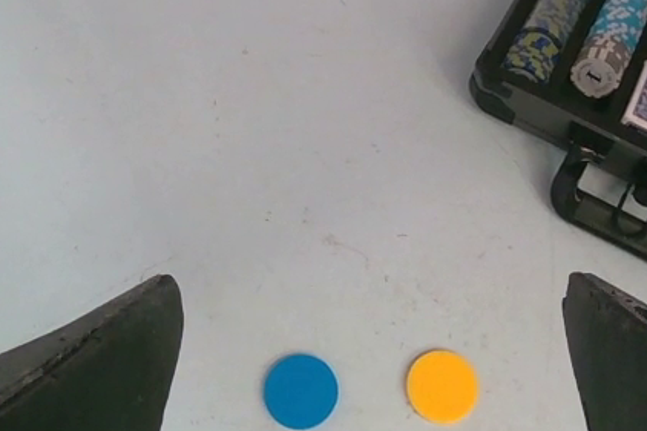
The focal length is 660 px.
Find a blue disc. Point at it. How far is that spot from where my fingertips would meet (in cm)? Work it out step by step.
Where the fingertips would meet: at (372, 290), depth ≈ 14.9 cm
Blue disc: at (301, 390), depth ≈ 44.8 cm
Forward = object depth − fingertip depth = 44.8 − 14.9 = 29.9 cm
Right of the fingertips ≈ -5.1 cm
Down from the fingertips ≈ 10.4 cm
Distance = √(forward² + right² + down²) = √(29.9² + (-5.1)² + 10.4²) = 32.1 cm
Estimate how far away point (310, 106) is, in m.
0.549
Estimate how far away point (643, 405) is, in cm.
10.5
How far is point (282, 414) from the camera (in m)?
0.441
